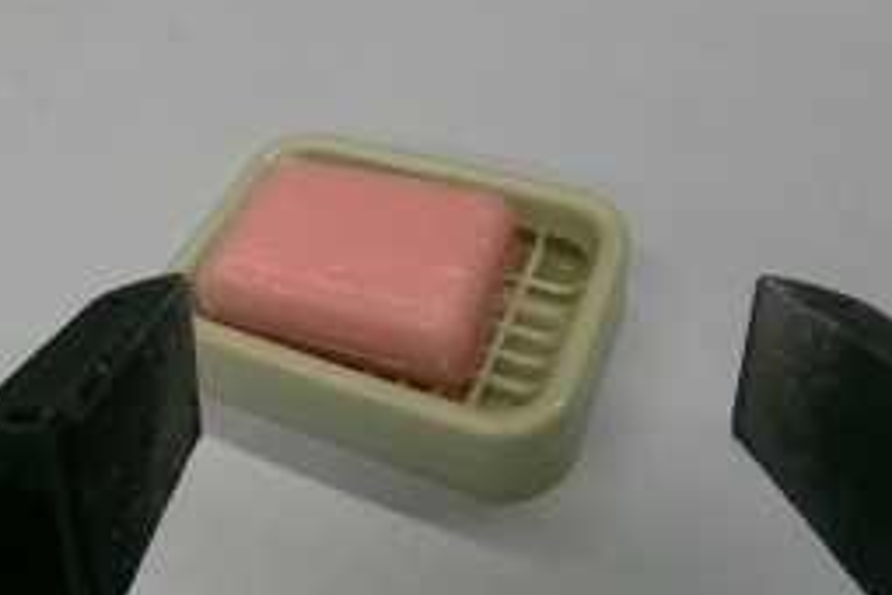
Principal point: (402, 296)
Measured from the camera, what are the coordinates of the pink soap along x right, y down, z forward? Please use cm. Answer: (-1.0, -1.1, 19.7)
